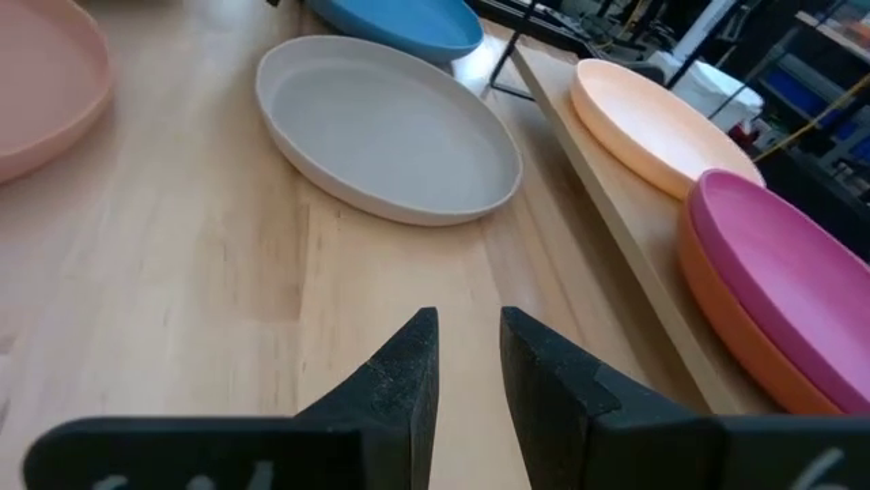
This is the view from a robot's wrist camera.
Operator: distance from fingertips to the orange plate @ (736, 320) (meters)?
Robot: The separation between the fingertips and the orange plate @ (736, 320) measures 0.152 m.
